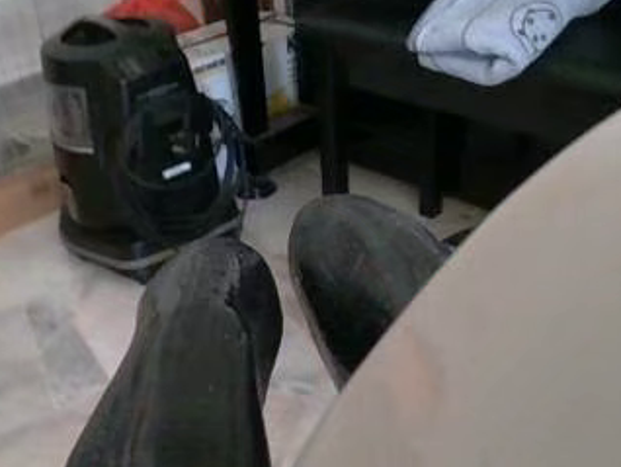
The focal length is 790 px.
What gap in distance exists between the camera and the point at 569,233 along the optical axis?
0.293 feet

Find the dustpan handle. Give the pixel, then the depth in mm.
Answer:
(616, 421), 72 mm

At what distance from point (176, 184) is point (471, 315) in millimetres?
1236

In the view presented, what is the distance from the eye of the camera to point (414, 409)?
0.299 feet

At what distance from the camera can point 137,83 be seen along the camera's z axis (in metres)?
1.23

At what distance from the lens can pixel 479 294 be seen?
0.308 feet

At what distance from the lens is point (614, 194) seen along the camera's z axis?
0.09 m

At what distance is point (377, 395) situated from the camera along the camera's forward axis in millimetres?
98

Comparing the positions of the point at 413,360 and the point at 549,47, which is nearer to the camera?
the point at 413,360

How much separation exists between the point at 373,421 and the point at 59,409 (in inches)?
42.99

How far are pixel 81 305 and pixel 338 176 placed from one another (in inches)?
19.10

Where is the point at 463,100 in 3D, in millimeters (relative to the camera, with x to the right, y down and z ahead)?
(183, -160, 994)

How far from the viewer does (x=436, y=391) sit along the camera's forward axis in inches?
3.55

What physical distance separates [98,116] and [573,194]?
1.24 metres

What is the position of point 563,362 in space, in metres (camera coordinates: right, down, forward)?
(0.025, 0.013, 0.080)

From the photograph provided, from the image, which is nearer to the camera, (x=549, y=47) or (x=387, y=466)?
(x=387, y=466)

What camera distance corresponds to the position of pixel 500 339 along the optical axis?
0.09 metres
